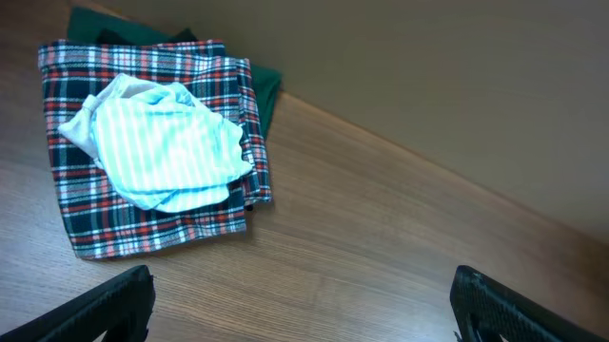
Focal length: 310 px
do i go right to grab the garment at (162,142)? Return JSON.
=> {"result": false}
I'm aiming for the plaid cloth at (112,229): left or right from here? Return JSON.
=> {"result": "left"}
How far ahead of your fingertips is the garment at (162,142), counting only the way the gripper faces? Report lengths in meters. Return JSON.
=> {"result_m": 0.224}
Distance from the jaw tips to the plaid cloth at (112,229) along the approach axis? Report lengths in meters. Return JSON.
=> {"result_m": 0.203}
